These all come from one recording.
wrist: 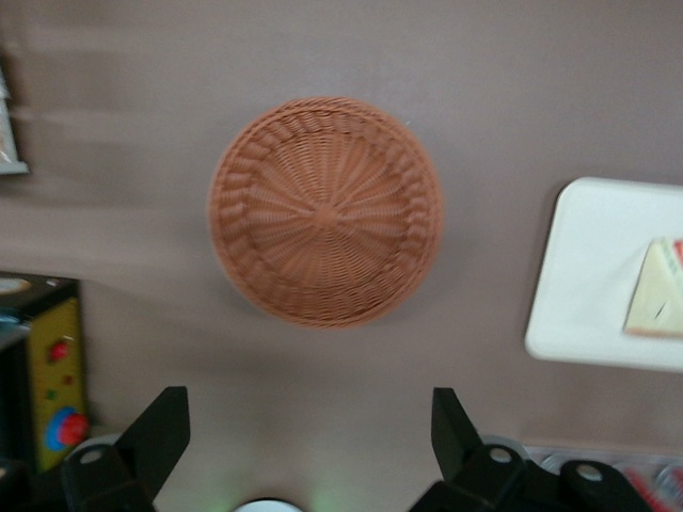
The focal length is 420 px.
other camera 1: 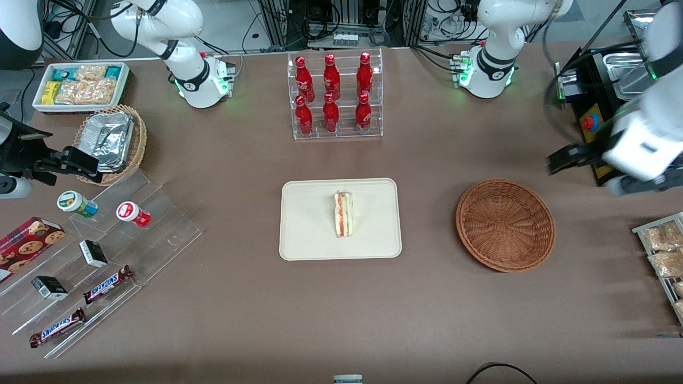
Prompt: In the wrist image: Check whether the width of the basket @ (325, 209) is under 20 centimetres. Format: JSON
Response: {"result": false}

